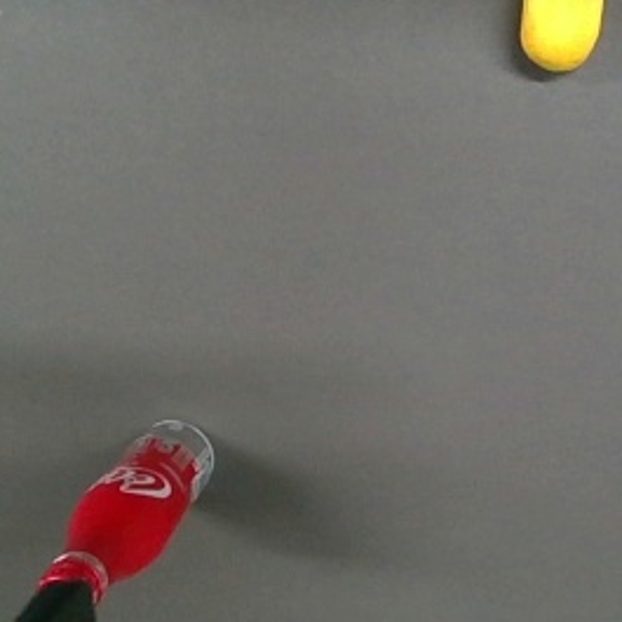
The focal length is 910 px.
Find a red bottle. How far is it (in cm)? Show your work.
Position in the image: (127, 515)
Endpoints: (91, 489), (168, 539)
Apparent size = sqrt((168 - 91)^2 + (539 - 489)^2) = 92 px
Actual size: about 4.9 cm
Distance from the camera = focal length * actual size / apparent size = 910 * 4.9 / 92 = 48.5 cm
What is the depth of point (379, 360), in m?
0.589
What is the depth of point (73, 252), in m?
0.578
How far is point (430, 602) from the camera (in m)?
0.617
